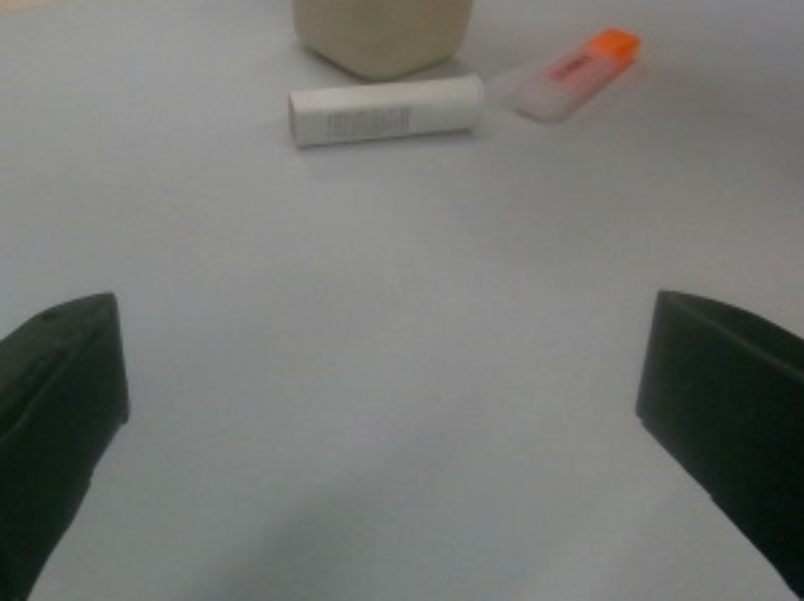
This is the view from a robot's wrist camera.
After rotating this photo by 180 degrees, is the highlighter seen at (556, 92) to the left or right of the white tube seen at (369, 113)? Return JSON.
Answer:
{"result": "left"}
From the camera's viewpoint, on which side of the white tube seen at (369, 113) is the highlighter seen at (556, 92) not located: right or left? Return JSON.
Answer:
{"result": "left"}
